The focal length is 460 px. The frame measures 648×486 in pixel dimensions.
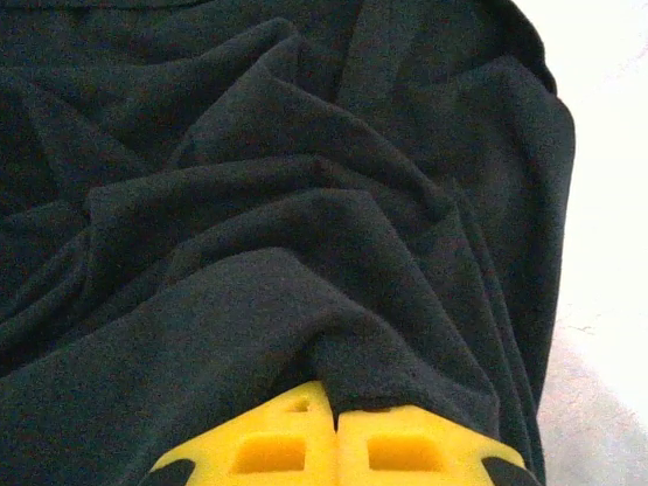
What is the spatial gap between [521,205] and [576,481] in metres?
0.14

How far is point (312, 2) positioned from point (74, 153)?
0.13 metres

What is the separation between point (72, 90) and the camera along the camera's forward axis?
192 millimetres

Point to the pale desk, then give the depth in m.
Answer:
(645, 188), 0.261 m

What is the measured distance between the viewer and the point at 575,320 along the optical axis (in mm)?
240

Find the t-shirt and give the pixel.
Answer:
(258,188)

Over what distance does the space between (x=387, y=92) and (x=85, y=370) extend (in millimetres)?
169

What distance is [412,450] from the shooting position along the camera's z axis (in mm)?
72

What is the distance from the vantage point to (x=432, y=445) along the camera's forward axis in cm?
6.9

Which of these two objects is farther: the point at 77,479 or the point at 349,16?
the point at 349,16

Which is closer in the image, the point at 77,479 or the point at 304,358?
the point at 304,358

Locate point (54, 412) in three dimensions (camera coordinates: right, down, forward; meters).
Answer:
(-0.082, 0.052, 0.141)

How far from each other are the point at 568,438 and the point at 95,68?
284mm

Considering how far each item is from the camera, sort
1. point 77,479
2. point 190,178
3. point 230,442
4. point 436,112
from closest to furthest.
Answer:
point 230,442 → point 77,479 → point 190,178 → point 436,112

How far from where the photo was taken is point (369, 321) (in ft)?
0.31

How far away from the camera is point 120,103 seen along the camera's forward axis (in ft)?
0.64

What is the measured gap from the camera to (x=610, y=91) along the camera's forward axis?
26.5 centimetres

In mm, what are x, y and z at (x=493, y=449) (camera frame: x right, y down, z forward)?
(24, 29, 65)

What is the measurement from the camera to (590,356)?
0.784ft
